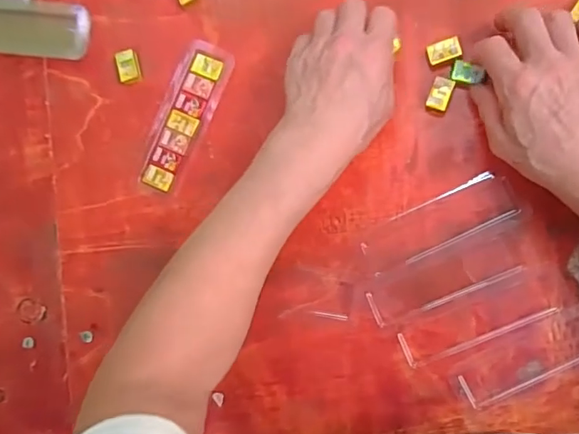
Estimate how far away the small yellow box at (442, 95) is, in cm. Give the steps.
Opposite edges: (446, 77), (433, 112)
Actual size ≈ 2.9 cm
Apparent size = √((446 - 433)² + (112 - 77)²) = 37 px
Focal length ≈ 480 px
Depth = focal length × actual size / apparent size = 480 × 2.9 / 37 = 37.6 cm
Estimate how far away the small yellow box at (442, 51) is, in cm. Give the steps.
Opposite edges: (427, 58), (461, 45)
Actual size ≈ 2.9 cm
Apparent size = √((461 - 427)² + (58 - 45)²) = 36 px
Depth = focal length × actual size / apparent size = 480 × 2.9 / 36 = 38.7 cm
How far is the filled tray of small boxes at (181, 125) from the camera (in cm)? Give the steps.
Opposite edges: (215, 46), (153, 189)
Actual size ≈ 13.3 cm
Apparent size = √((215 - 153)² + (189 - 46)²) = 156 px
Depth = focal length × actual size / apparent size = 480 × 13.3 / 156 = 40.9 cm
